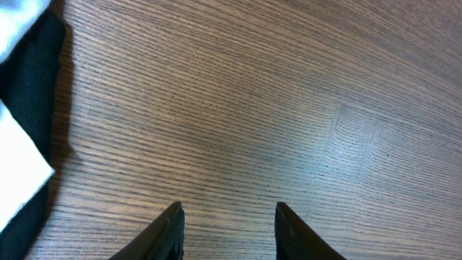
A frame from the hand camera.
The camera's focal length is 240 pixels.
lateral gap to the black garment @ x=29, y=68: left 0.077 meters
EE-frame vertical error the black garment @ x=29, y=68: up 0.054 meters
